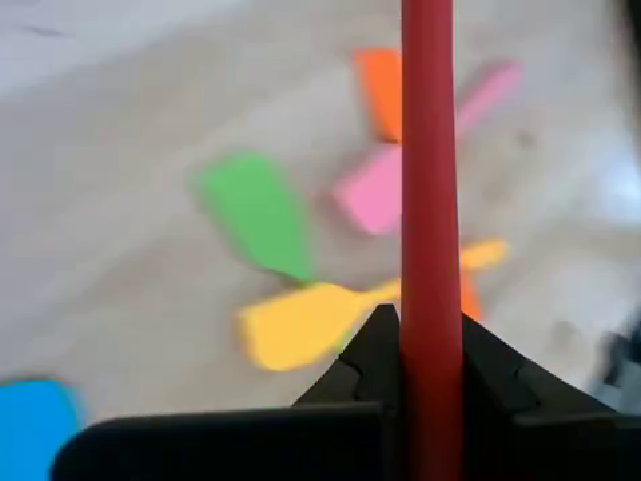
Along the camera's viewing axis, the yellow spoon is 8.7 inches out.
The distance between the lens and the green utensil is 8.3 inches.
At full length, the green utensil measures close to 2.8 inches.
